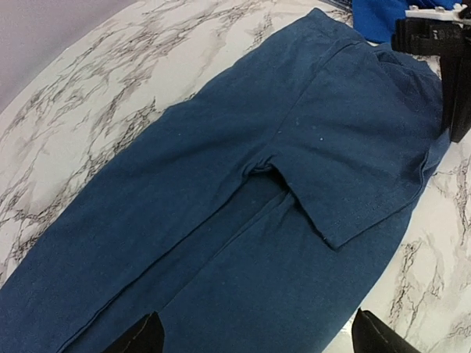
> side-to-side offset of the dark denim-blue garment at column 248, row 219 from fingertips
Measured sideways from the fingers, the position of the dark denim-blue garment at column 248, row 219 is 0.6 centimeters left.
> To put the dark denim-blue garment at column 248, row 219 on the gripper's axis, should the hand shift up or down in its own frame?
For pointing at the dark denim-blue garment at column 248, row 219, the required vertical shift in the tool frame is down.
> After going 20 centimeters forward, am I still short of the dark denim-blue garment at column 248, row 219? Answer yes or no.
No
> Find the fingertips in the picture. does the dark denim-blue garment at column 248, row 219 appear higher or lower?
The dark denim-blue garment at column 248, row 219 is higher in the picture.
